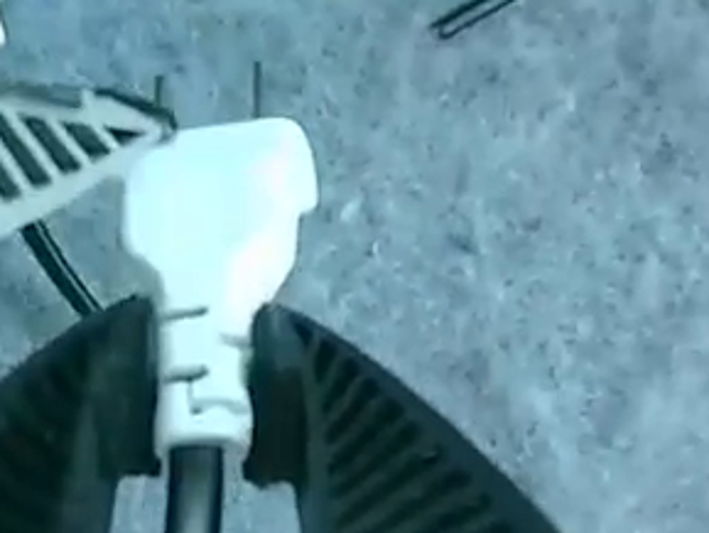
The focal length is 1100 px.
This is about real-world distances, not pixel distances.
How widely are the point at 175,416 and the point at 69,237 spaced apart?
82 mm

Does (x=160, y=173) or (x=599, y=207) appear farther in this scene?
(x=599, y=207)

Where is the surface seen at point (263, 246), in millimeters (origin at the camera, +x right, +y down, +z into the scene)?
(-10, -2, 128)

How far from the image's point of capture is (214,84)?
7.62 inches

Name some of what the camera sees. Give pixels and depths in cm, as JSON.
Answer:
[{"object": "white two-prong plug", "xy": [219, 200], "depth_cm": 12.9}]

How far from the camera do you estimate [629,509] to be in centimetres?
20.6

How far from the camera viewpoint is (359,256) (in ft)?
0.651

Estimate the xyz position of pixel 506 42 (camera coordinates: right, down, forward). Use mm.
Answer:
(28, -40, 199)

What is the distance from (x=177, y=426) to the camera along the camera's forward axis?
119 millimetres

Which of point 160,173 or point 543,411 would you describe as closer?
point 160,173

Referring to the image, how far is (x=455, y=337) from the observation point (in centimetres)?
20.1

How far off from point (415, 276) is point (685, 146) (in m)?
0.054

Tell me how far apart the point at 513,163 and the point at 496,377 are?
0.038 m

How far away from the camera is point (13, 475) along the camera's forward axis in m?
0.100

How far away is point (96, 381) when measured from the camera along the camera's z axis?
11.3 cm

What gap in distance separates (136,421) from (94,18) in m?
0.096

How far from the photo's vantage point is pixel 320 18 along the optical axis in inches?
7.68

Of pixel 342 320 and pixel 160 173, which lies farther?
pixel 342 320
